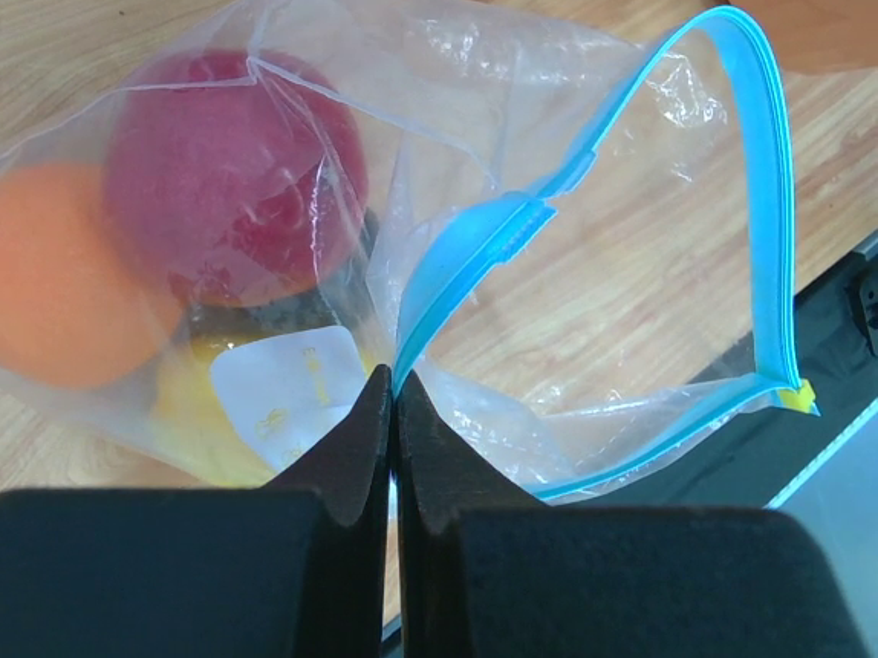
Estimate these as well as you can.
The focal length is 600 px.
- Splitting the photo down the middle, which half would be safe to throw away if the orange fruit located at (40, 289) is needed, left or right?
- Right.
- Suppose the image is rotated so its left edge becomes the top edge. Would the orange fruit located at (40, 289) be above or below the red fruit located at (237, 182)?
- Above.
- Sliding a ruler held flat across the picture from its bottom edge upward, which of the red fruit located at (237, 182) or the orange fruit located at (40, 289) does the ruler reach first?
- The orange fruit.
